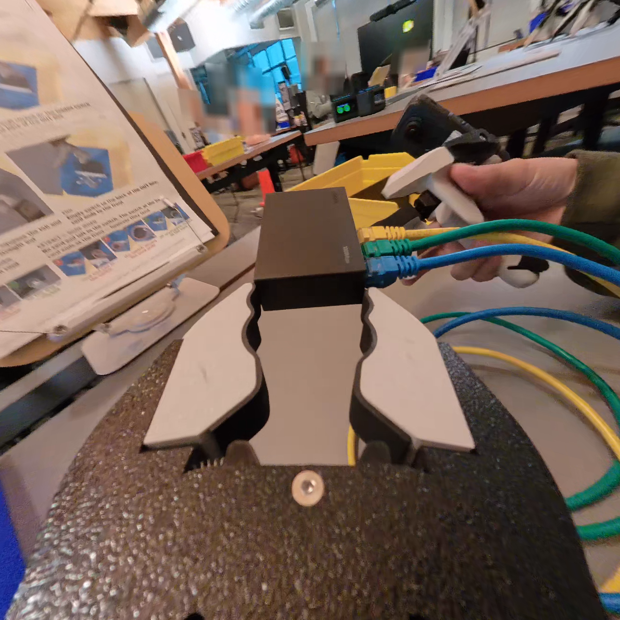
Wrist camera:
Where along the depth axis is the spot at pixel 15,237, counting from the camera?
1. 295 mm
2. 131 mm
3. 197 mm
1.

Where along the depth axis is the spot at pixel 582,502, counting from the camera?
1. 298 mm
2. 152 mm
2.

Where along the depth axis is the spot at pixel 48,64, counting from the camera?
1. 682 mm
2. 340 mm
2.

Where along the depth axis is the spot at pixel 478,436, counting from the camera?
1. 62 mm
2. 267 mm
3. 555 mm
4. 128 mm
1.

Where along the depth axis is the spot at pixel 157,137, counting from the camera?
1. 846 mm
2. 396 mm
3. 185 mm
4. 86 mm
2.

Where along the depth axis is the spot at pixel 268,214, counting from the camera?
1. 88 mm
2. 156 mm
2.

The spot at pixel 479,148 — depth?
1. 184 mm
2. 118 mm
1.

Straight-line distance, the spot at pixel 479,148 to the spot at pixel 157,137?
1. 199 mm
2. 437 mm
2.

